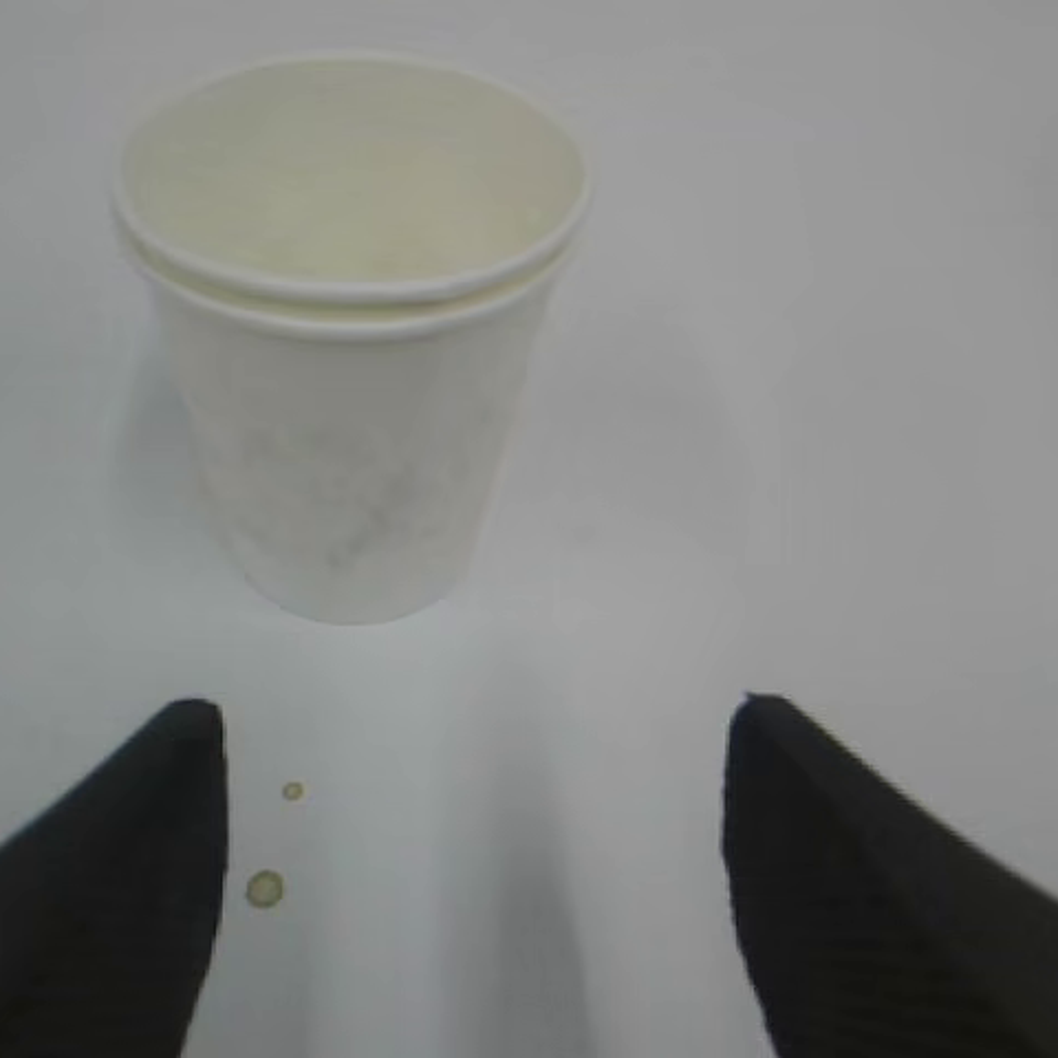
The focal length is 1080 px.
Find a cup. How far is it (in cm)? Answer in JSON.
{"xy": [347, 225], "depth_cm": 21.6}
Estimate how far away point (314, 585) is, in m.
0.208
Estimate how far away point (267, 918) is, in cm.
17.6
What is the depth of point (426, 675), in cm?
21.0
